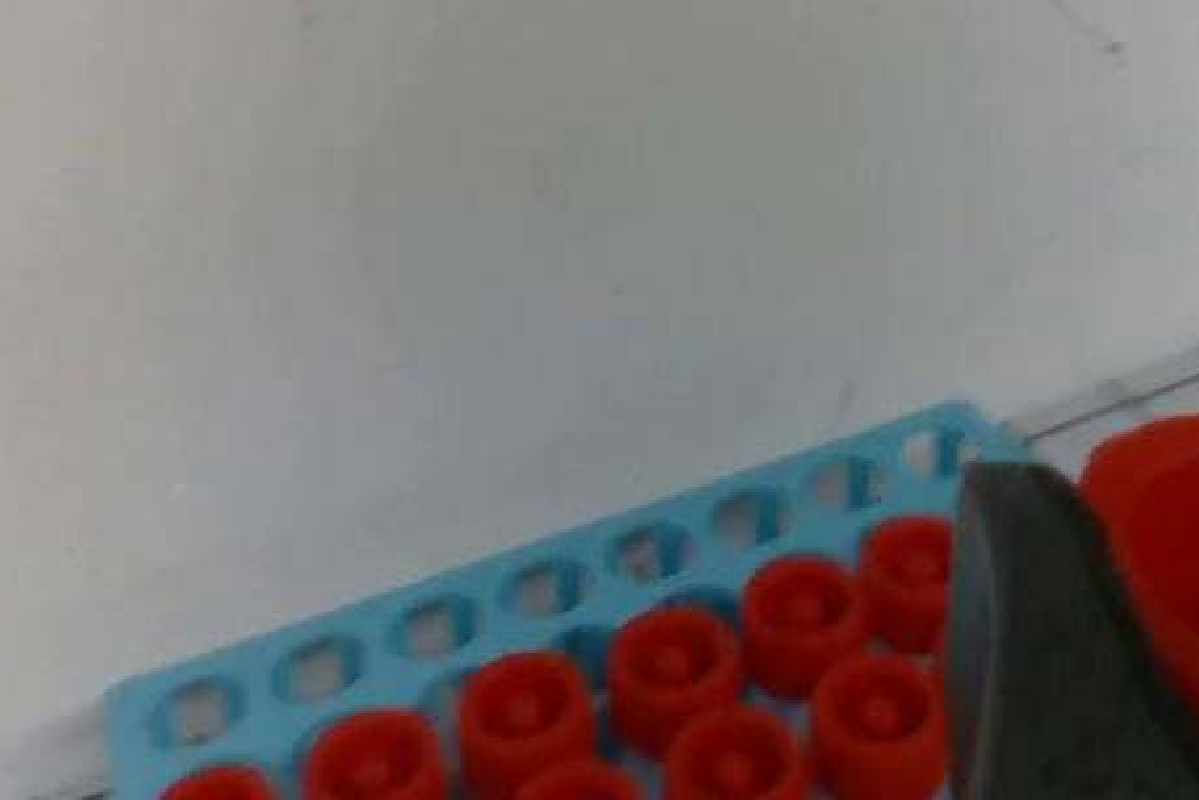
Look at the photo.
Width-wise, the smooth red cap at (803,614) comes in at 27mm.
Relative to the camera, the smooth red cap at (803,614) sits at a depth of 354mm.
